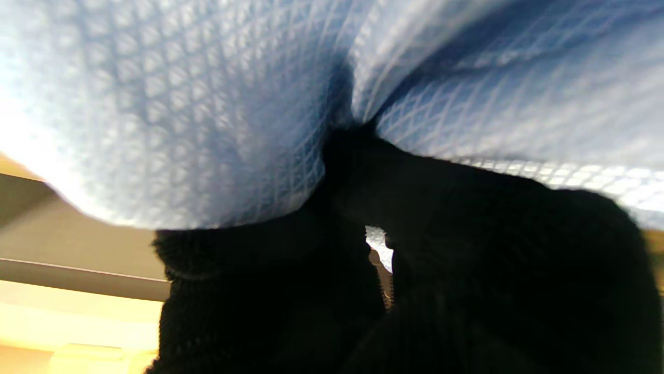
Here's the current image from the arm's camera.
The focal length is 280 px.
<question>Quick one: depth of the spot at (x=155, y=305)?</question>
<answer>Around 15.9 inches.</answer>
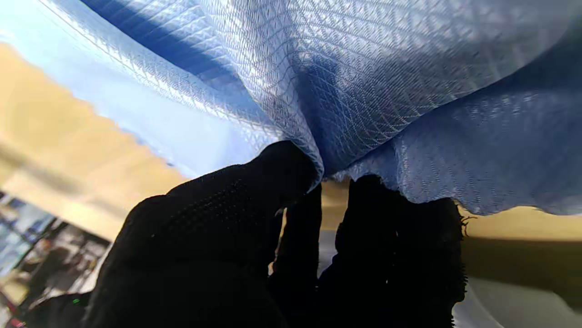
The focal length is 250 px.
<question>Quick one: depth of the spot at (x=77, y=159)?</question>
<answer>Around 9.7 inches.</answer>
